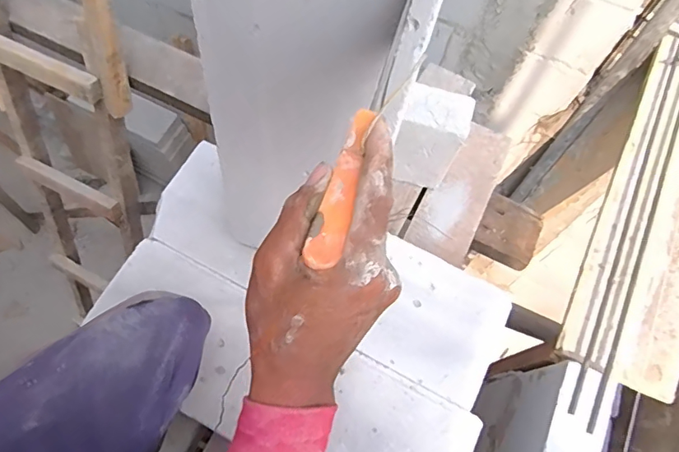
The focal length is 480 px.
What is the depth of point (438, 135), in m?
0.808
